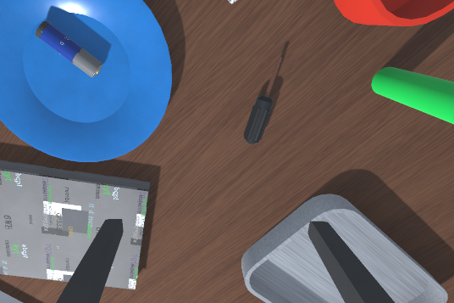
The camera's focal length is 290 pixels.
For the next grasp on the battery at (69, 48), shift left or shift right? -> left
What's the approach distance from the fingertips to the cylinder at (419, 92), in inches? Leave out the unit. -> 3.7
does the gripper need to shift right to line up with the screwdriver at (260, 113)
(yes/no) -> Yes
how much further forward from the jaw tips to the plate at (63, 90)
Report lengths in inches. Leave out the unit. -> 5.5
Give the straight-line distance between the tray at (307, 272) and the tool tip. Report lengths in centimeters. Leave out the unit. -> 27.0
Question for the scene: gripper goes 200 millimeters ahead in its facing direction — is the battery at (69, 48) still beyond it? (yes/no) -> No
